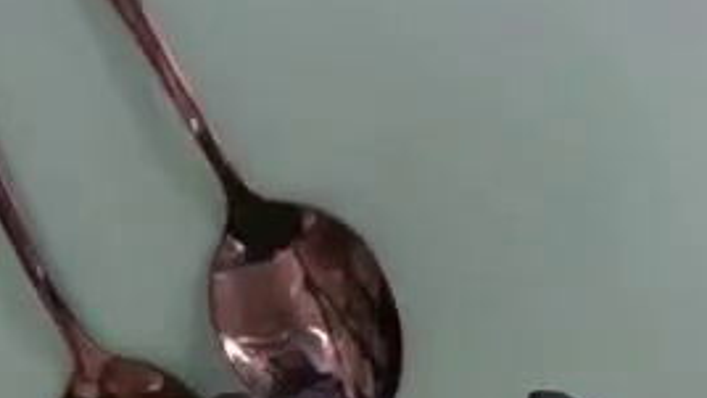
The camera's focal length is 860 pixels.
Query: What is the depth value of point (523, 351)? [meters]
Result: I'd say 0.196 meters.
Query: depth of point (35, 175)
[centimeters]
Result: I'd estimate 19.3 centimeters.
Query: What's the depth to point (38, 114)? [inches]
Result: Close to 7.6 inches.
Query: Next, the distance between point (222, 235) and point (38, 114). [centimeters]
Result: Around 4.9 centimeters, point to point.
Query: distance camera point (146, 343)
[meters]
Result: Its depth is about 0.191 meters.
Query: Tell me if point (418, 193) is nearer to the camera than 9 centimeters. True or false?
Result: False.
